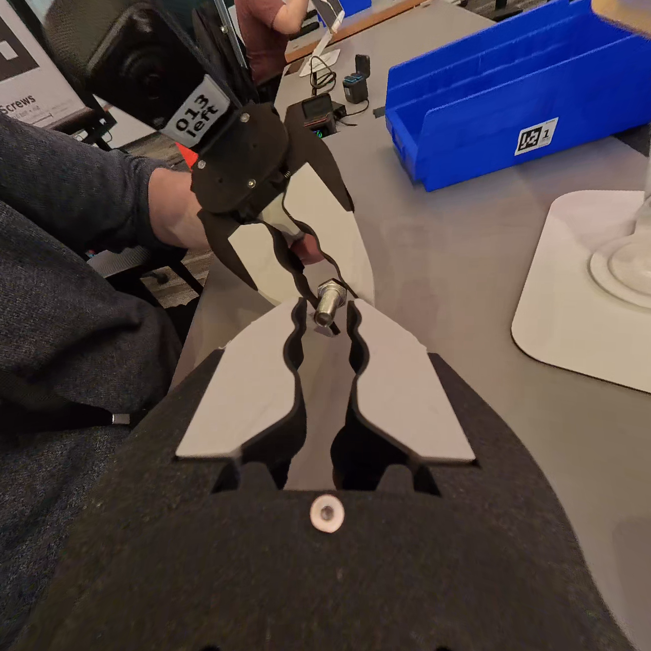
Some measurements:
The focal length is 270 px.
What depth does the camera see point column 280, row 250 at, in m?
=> 0.170
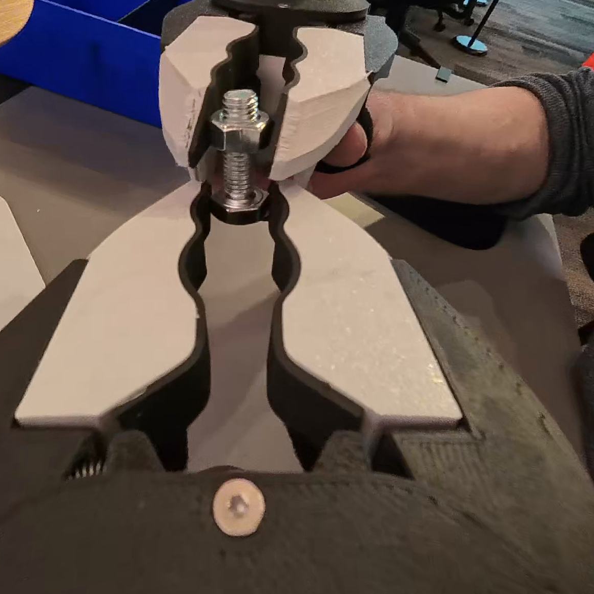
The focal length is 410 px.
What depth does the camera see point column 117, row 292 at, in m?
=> 0.081
